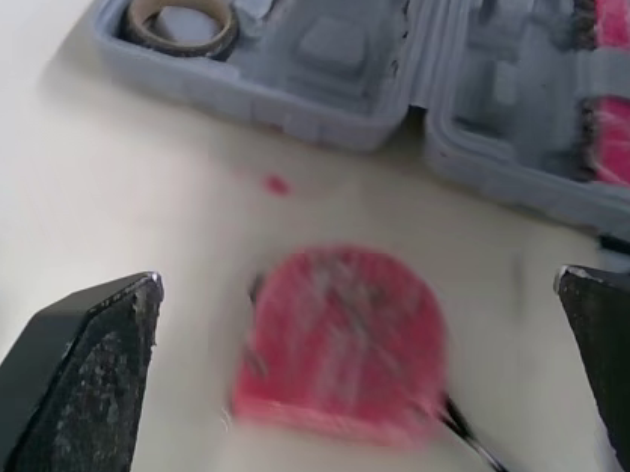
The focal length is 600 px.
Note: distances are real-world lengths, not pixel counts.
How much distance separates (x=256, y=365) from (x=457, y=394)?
64mm

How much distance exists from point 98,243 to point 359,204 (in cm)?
8.7

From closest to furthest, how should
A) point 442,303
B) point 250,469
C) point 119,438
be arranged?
point 119,438 < point 250,469 < point 442,303

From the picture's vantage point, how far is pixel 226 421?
0.16 m

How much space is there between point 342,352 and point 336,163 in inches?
3.06

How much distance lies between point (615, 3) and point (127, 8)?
211 millimetres

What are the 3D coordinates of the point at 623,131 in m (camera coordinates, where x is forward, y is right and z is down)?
(0.223, 0.116, -0.039)

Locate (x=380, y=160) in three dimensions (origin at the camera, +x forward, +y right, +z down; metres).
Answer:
(0.219, 0.024, -0.028)

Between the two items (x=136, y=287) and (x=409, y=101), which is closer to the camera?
(x=136, y=287)

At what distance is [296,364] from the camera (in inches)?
6.28

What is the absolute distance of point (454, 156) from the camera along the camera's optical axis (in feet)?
0.67

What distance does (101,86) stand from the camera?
215 mm

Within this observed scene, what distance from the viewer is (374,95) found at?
0.721 feet

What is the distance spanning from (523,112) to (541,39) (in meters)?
0.05

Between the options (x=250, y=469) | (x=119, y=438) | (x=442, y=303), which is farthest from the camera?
(x=442, y=303)

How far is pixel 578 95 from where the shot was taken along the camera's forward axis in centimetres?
23.9

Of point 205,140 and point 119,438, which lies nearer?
point 119,438

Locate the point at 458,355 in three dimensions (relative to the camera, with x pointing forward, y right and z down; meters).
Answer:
(0.187, 0.045, 0.037)

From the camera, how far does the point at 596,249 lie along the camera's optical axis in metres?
0.22

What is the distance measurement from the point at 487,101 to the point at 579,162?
4.1cm

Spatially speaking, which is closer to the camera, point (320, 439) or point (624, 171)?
point (320, 439)

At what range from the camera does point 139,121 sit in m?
0.21

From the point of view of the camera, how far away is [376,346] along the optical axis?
6.55 inches
